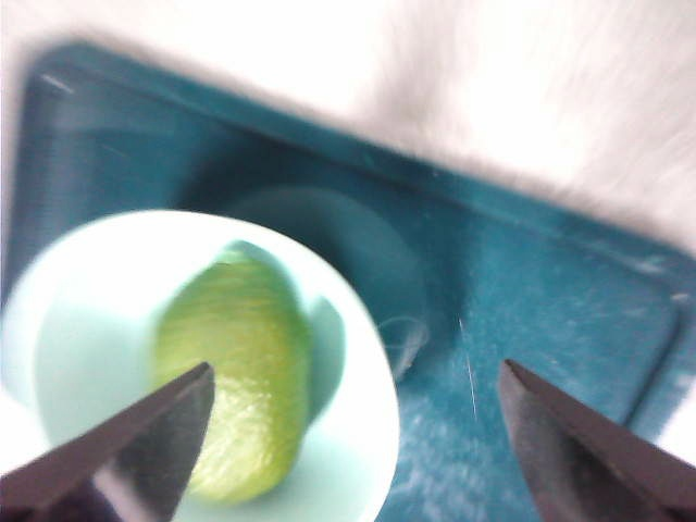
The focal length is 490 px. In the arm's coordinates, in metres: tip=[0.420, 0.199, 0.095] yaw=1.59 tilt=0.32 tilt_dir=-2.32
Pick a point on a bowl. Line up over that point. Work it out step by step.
Bowl: pixel (359, 435)
Going straight down, the gripper lands at: (374, 354)
Error right in the picture ≈ -0.008 m
Error up in the picture ≈ -0.034 m
Picture right, in the arm's axes = (cos(yaw), sin(yaw)) = (cos(1.59), sin(1.59)) = (-0.019, 1.000)
Picture up, in the arm's axes = (-sin(yaw), cos(yaw)) = (-1.000, -0.019)
Move = error right × picture right + error up × picture up = -0.008 × (-0.019, 1.000) + (-0.034) × (-1.000, -0.019) = (0.034, -0.007) m
New position = tip + move = (0.420, 0.199) + (0.034, -0.007) = (0.454, 0.192) m
Length of the move = √(0.034² + (-0.007)²) = 0.035 m
Lined up already (within 0.02 m)? 0.035 ≥ 0.02, so no
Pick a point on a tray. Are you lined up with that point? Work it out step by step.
Tray: pixel (543, 305)
Going straight down, the gripper lands at: (374, 354)
Error right in the picture ≈ 0.050 m
Error up in the picture ≈ 0.008 m
Picture right, in the arm's axes = (cos(yaw), sin(yaw)) = (cos(1.59), sin(1.59)) = (-0.019, 1.000)
Picture up, in the arm's axes = (-sin(yaw), cos(yaw)) = (-1.000, -0.019)
Move = error right × picture right + error up × picture up = 0.050 × (-0.019, 1.000) + 0.008 × (-1.000, -0.019) = (-0.009, 0.050) m
New position = tip + move = (0.420, 0.199) + (-0.009, 0.050) = (0.411, 0.249) m
Length of the move = √((-0.009)² + 0.050²) = 0.051 m
Lined up (within 0.02 m)? 0.051 ≥ 0.02, so no
